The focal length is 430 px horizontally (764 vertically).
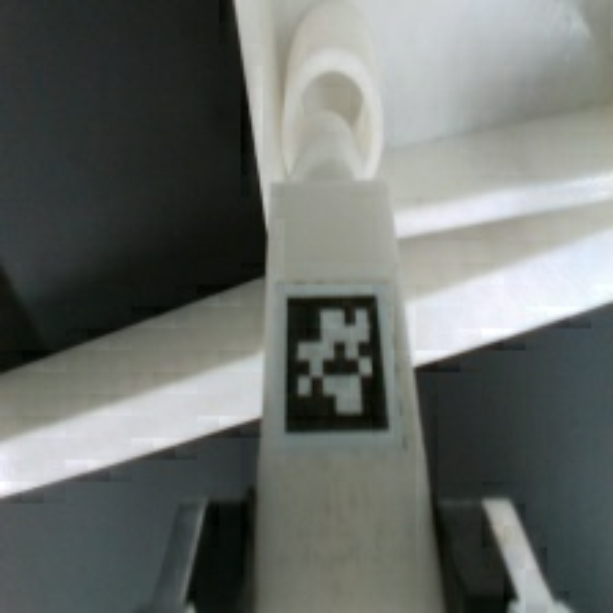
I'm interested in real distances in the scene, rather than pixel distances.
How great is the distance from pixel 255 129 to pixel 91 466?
12.7cm

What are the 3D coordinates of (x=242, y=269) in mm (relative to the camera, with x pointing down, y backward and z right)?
(-8, -198, -32)

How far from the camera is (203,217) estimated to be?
18.9cm

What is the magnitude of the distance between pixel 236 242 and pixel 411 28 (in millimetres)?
89

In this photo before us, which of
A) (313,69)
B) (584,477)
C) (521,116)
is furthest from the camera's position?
(584,477)

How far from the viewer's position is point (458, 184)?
0.154 m

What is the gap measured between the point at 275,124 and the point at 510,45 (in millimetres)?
86

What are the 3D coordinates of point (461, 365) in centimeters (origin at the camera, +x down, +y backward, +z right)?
(1.8, -21.6, 7.5)

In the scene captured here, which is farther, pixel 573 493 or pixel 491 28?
pixel 573 493

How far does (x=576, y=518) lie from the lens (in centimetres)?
26.0

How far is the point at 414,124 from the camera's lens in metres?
0.167

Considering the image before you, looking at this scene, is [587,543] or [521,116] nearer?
[521,116]

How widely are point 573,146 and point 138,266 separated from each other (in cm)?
18.0

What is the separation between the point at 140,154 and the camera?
0.585 feet

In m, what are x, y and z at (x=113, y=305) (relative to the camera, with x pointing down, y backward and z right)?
(0.001, -0.207, -0.094)

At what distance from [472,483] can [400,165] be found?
0.136m

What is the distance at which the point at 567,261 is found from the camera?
157 millimetres

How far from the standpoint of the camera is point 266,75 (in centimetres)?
14.7

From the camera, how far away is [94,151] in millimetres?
178

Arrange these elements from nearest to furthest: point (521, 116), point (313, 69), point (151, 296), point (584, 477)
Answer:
1. point (313, 69)
2. point (521, 116)
3. point (151, 296)
4. point (584, 477)

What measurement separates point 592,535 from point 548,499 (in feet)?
0.128

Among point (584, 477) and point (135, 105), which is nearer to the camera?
point (135, 105)

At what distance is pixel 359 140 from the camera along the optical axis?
0.151 m
